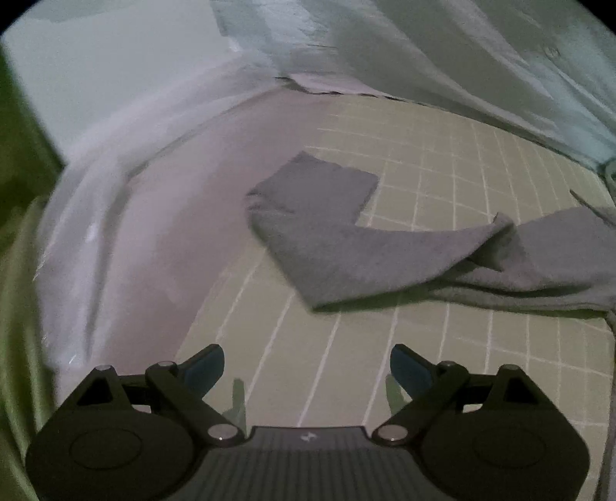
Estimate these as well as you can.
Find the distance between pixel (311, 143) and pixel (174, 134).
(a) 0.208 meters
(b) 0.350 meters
(a) 0.208 meters
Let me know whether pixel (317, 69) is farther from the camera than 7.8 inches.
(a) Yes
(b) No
(a) Yes
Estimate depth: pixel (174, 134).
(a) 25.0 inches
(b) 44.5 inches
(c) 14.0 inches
(c) 14.0 inches
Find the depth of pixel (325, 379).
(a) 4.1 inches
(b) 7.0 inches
(b) 7.0 inches
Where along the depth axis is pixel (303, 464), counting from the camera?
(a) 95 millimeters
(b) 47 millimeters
(b) 47 millimeters
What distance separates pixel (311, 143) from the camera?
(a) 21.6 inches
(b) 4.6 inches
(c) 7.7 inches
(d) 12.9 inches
(d) 12.9 inches
